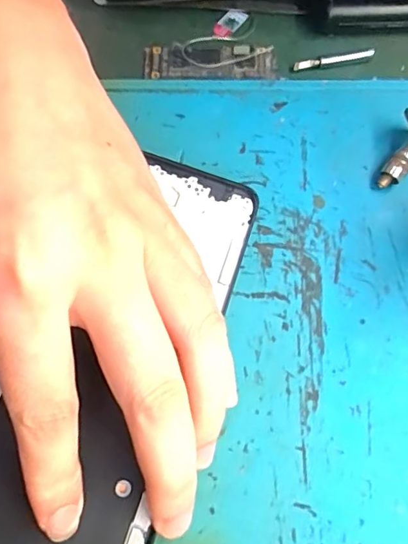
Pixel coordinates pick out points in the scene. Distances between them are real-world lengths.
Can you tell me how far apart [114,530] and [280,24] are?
0.234 meters

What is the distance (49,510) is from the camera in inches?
6.16

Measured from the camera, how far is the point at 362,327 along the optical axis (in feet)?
0.639

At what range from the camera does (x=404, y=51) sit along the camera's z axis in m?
0.239

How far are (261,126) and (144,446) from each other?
0.145m

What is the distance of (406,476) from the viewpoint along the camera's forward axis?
179 mm

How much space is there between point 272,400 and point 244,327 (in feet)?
0.095

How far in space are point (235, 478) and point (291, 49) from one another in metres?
0.195

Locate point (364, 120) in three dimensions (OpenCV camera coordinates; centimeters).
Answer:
(7.3, -7.0, 22.1)

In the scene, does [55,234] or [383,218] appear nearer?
[55,234]

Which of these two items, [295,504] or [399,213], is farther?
[399,213]

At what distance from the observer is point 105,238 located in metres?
0.139

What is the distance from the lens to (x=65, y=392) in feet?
0.469

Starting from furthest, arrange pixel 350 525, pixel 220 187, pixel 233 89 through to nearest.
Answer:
pixel 233 89
pixel 220 187
pixel 350 525

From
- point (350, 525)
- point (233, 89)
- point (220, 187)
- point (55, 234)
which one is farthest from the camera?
point (233, 89)

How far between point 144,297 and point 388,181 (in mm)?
124

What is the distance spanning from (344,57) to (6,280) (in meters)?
0.189

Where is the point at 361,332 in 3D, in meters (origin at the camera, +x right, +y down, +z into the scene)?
(0.061, 0.023, 0.194)

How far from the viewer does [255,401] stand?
0.186 meters

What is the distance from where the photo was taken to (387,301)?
0.197 m

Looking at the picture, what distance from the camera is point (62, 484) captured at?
0.156 meters

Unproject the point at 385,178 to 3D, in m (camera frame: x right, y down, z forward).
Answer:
(0.076, -0.040, 0.207)

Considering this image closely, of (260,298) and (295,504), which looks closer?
(295,504)
